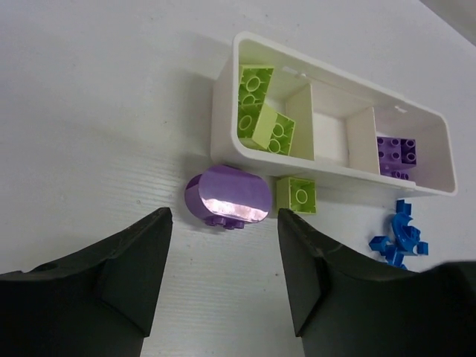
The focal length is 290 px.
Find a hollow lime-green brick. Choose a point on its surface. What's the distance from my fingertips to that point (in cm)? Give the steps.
Where the fingertips would meet: at (228, 214), depth ≈ 14.9 cm
Hollow lime-green brick: at (294, 193), depth ≈ 26.1 cm
Ahead = object depth - fingertip depth = 26.1 - 14.9 = 11.2 cm
Right of the fingertips ≈ 5.5 cm
Down from the fingertips ≈ -0.7 cm
Straight-line distance = √(ahead² + right² + down²) = √(11.2² + 5.5² + (-0.7)²) = 12.5 cm
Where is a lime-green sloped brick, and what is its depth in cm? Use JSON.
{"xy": [256, 118], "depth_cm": 22.5}
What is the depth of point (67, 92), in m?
0.205
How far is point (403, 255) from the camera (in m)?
0.319
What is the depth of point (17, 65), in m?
0.194
